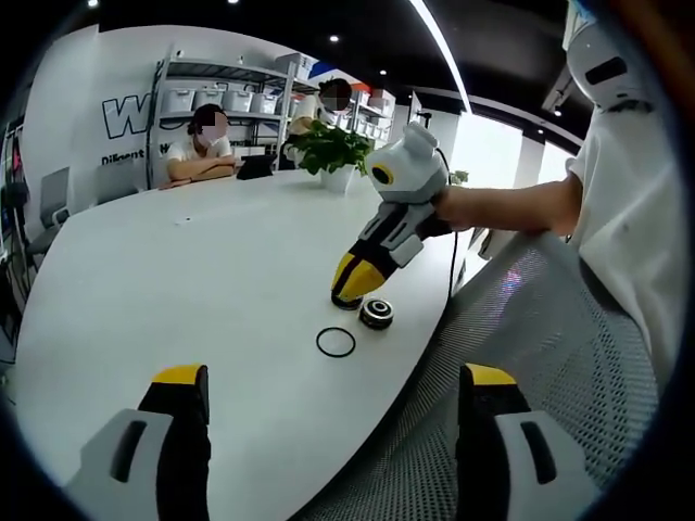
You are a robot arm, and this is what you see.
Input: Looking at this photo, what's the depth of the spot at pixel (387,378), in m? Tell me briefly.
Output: The estimated depth of the spot at pixel (387,378) from the camera is 0.216 meters.
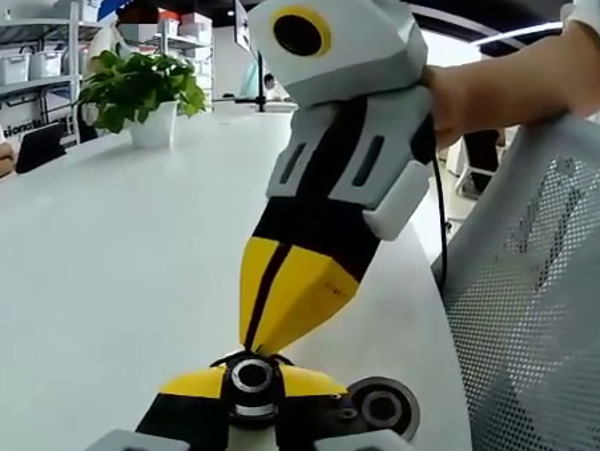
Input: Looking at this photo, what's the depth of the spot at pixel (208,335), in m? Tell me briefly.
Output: The estimated depth of the spot at pixel (208,335) from the camera is 0.159 meters.
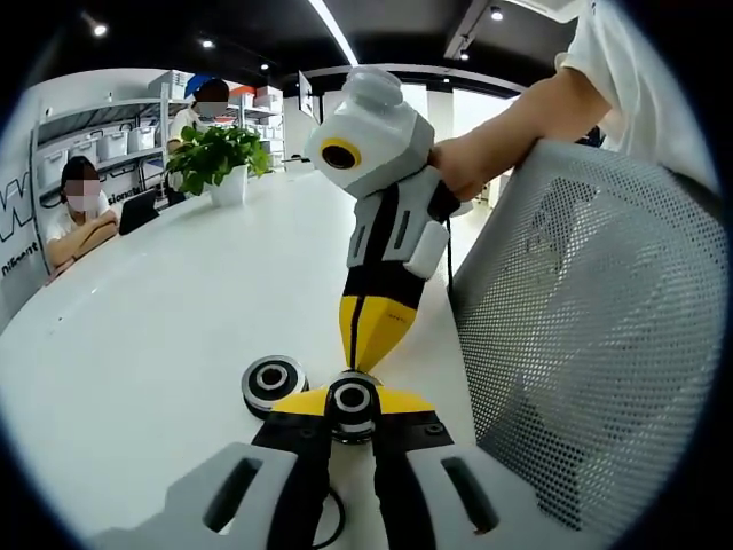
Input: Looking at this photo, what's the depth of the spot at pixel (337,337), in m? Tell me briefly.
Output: The estimated depth of the spot at pixel (337,337) from the camera is 0.192 meters.
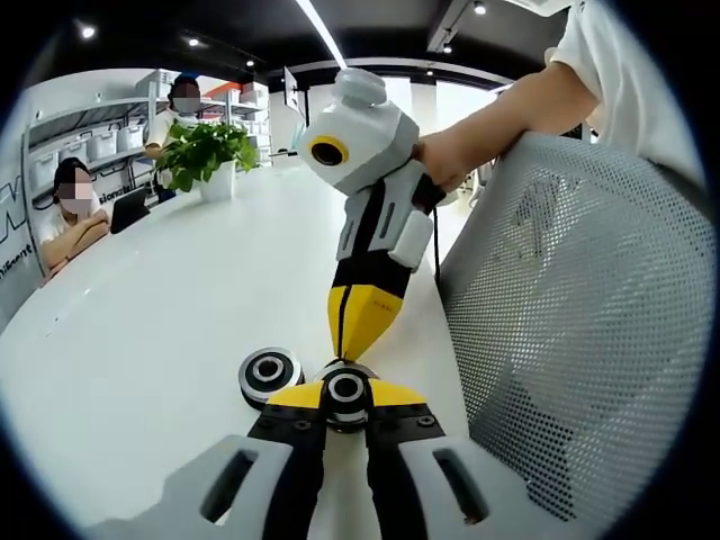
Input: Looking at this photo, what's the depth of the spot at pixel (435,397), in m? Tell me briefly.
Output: The estimated depth of the spot at pixel (435,397) from the camera is 0.132 meters.
